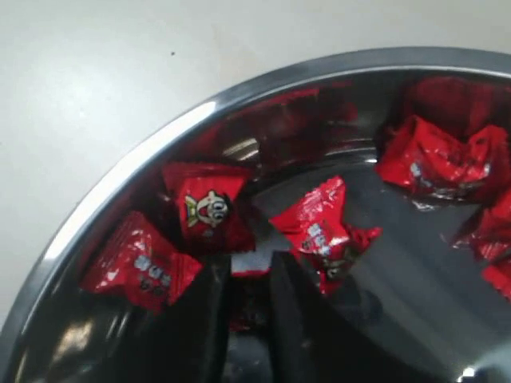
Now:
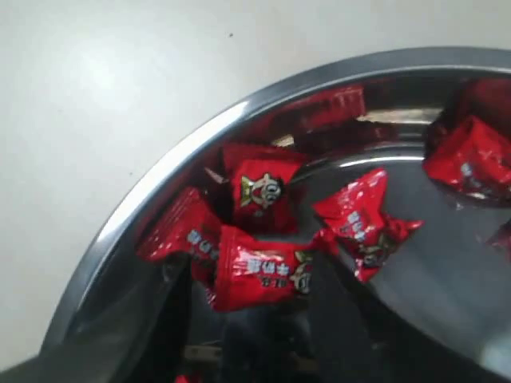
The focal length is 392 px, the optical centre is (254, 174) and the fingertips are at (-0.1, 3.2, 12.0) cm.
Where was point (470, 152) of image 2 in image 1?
[416, 152]
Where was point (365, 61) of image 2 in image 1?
[304, 68]
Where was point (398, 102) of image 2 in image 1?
[344, 107]
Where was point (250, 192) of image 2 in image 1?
[196, 212]
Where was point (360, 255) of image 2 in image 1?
[324, 269]
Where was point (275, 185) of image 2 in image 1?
[222, 202]
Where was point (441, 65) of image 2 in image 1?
[378, 67]
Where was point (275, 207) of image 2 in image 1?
[226, 225]
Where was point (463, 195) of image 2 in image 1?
[418, 196]
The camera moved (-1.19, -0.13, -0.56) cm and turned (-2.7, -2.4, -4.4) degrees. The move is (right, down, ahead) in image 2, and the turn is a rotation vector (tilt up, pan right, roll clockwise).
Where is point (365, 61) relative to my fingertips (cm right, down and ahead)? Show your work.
Match in image 1: (304, 68)
Lens distortion: small
With the camera's turn undone = (304, 68) rotated by (2.7, 2.4, 4.4) degrees = (330, 52)
Shift in x = 330 - 365 = -35 px
Pixels from centre = 330 - 254 = 76 px
Depth = (focal length * move right - pixels from centre * move ahead) / shift = (392 * (-1.19) - 76 * (-0.56)) / (-35) = (-466.48 - (-42.56)) / (-35) = -423.92 / (-35) = 12.1 cm
Right of the camera = (x - centre x) * depth / focal length = (365 - 254) * 12.1 / 392 = 3.4 cm
Down from the camera = (y - centre y) * depth / focal length = (61 - 174) * 12.1 / 392 = -3.5 cm
From the fingertips = (right, down, depth) - fingertips = (3.4, -3.5, 12.1) - (-0.1, 3.2, 12.0) = (3.5, -6.7, 0.1) cm
If I closed now, would that point be between the fingertips? no
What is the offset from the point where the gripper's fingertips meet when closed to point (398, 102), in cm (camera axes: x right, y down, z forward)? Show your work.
Match in image 1: (344, 107)
Lens distortion: small
With the camera's turn undone = (344, 107) rotated by (2.7, 2.4, 4.4) degrees = (368, 95)
Shift in x = 368 - 398 = -30 px
Pixels from centre = 368 - 254 = 114 px
Depth = (focal length * move right - pixels from centre * move ahead) / shift = (392 * (-1.19) - 114 * (-0.56)) / (-30) = (-466.48 - (-63.84)) / (-30) = -402.64 / (-30) = 13.4 cm
Right of the camera = (x - centre x) * depth / focal length = (398 - 254) * 13.4 / 392 = 4.9 cm
Down from the camera = (y - centre y) * depth / focal length = (102 - 174) * 13.4 / 392 = -2.5 cm
From the fingertips = (right, down, depth) - fingertips = (4.9, -2.5, 13.4) - (-0.1, 3.2, 12.0) = (5.0, -5.7, 1.4) cm
If I closed now, would that point be between the fingertips? no
